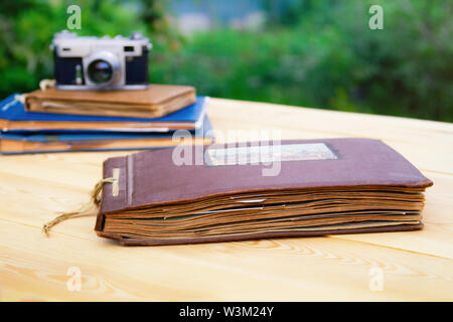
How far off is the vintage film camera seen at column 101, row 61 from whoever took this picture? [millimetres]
1092 millimetres.
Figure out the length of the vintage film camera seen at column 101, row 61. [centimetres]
13 centimetres.
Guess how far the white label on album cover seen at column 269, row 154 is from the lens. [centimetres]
I'd say 85 centimetres.
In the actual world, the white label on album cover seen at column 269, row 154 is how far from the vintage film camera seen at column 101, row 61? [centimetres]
About 35 centimetres.
